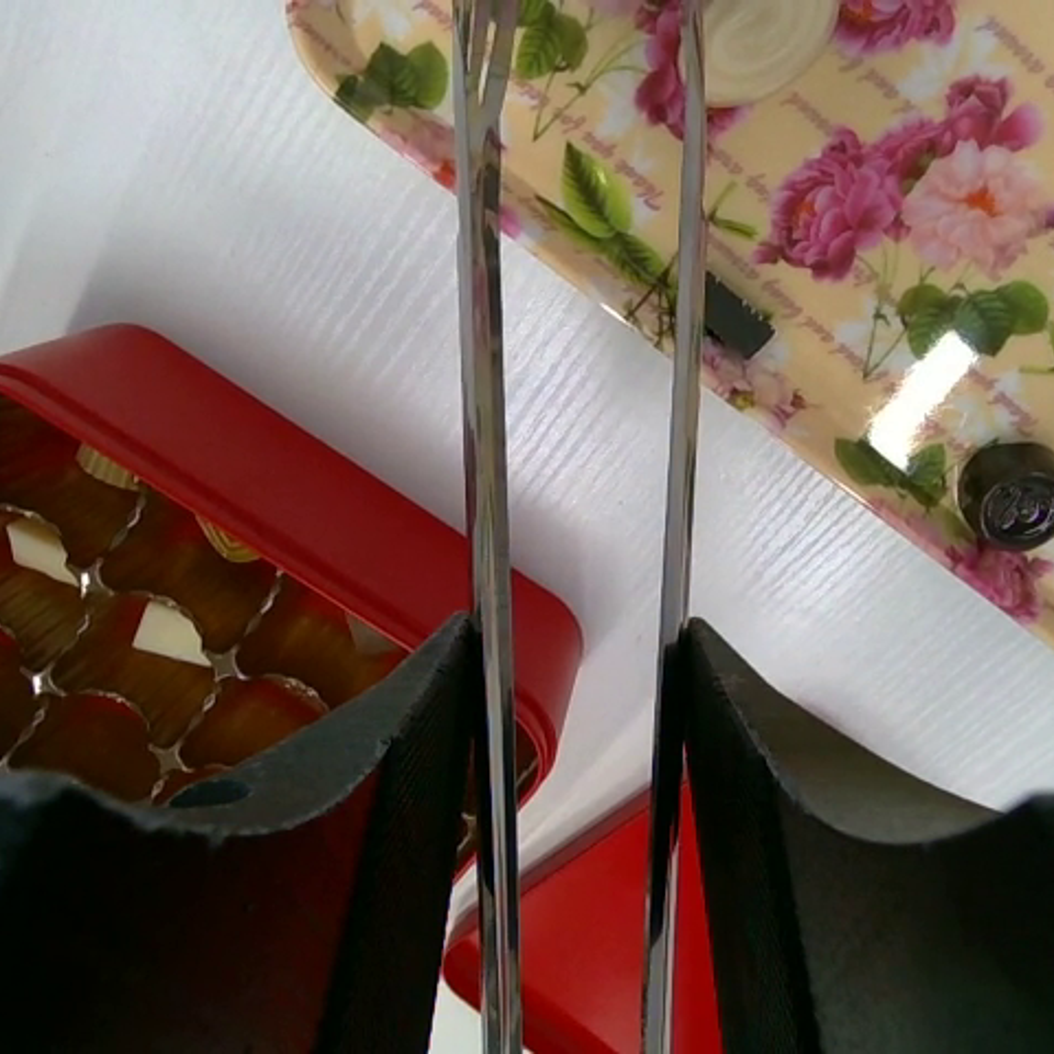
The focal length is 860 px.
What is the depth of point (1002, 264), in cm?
21.2
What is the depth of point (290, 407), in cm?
25.7
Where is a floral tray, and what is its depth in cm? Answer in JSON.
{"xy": [1008, 225], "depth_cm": 20.8}
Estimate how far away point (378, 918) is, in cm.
7.5
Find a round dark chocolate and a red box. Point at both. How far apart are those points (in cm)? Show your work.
Round dark chocolate: pixel (1013, 488), depth ≈ 22.3 cm
Red box: pixel (227, 471), depth ≈ 22.2 cm
Difference in the image plane ≈ 20.4 cm
Depth difference = 22.3 - 22.2 = 0.1 cm
Total distance = √(difference in the image plane² + depth difference²) = √(20.4² + 0.1²) = 20.4 cm
